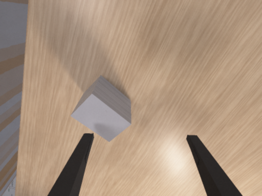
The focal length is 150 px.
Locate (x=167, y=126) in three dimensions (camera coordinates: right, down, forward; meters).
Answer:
(0.049, 0.038, 0.202)

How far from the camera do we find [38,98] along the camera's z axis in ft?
0.587

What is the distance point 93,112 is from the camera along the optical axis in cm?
13.5

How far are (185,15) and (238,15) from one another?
0.049 metres

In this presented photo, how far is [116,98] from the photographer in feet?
0.514

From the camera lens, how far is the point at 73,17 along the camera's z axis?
13.9cm

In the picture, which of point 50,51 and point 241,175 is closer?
point 50,51

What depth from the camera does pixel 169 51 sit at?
15.4 centimetres

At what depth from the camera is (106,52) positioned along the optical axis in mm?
154

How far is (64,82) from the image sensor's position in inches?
6.69

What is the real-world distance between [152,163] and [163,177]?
4.1 centimetres

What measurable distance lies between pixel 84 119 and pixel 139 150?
116mm

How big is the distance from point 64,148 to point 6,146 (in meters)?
0.805

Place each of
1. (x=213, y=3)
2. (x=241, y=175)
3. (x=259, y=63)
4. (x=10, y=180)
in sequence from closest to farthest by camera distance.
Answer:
1. (x=213, y=3)
2. (x=259, y=63)
3. (x=241, y=175)
4. (x=10, y=180)

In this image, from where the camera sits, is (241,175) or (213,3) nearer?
(213,3)

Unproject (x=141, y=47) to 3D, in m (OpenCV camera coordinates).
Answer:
(0.011, -0.051, 0.152)

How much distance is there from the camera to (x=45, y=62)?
158mm
